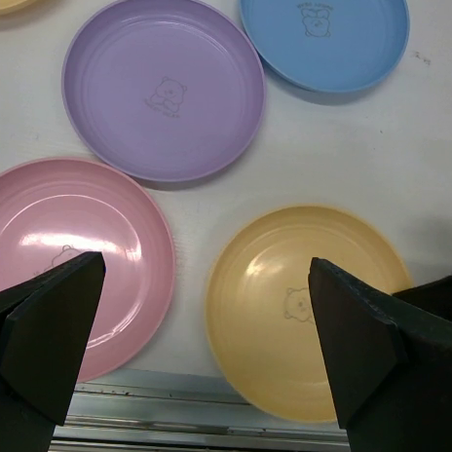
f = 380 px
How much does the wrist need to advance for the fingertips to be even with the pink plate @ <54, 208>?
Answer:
Roughly 152 millimetres.
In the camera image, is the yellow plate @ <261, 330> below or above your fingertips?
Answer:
Below.
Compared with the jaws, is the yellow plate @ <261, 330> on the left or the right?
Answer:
Right.
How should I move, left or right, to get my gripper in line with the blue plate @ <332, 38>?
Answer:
Right.
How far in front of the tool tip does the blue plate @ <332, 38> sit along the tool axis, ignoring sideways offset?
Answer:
Roughly 360 millimetres.
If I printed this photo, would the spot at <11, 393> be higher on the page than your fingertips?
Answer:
No.
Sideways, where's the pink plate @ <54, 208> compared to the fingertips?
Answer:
Left by 149 millimetres.
